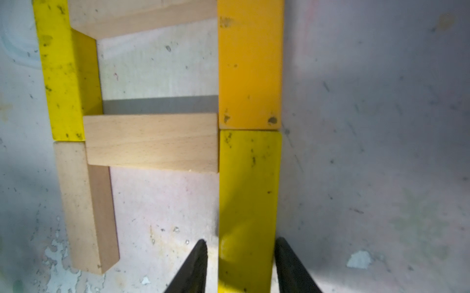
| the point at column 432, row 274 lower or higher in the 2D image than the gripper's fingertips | lower |
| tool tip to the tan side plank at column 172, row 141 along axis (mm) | 19 |
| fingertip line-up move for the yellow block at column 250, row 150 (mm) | 6 right, 54 up |
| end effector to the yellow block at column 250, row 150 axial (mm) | 6 |
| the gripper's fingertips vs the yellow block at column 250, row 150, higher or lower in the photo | lower |
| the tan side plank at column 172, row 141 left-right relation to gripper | left |
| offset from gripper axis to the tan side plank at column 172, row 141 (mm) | 36 left, 52 up |
